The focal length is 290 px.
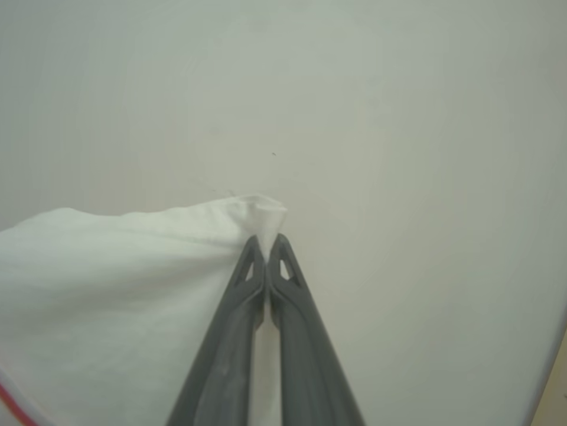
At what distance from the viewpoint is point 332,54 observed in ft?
1.435

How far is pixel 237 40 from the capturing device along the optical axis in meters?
0.435

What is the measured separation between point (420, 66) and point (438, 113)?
7.4 cm

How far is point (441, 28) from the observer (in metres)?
0.441

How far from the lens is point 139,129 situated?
16.44 inches

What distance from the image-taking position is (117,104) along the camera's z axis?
41.9 centimetres

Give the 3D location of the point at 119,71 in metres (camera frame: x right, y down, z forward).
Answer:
(-0.235, -0.201, 0.421)

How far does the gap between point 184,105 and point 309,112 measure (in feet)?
0.580

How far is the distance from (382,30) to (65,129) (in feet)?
1.576

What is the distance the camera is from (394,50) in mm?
440

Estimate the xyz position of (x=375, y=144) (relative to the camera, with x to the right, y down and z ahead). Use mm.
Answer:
(129, -95, 415)

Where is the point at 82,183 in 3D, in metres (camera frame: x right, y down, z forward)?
(-0.297, -0.044, 0.426)

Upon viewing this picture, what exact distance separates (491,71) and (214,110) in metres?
0.411

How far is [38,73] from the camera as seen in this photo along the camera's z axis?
0.412 metres

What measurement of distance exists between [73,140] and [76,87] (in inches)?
2.96

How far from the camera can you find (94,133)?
41.7 centimetres

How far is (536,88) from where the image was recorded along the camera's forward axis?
1.427ft
